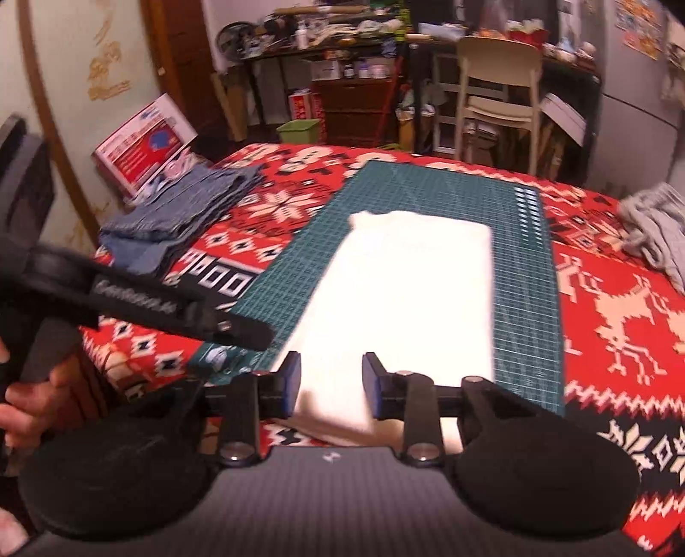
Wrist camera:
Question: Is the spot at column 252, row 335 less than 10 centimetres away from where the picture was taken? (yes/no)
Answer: No.

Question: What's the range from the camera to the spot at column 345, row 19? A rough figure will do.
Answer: 148 centimetres.

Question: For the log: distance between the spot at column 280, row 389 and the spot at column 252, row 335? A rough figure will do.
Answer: 8 centimetres.

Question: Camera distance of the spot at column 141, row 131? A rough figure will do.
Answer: 128 centimetres.

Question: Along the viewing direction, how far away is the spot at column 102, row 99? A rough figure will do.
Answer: 109 centimetres.

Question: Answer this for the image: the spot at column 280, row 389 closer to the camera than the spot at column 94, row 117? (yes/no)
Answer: Yes.

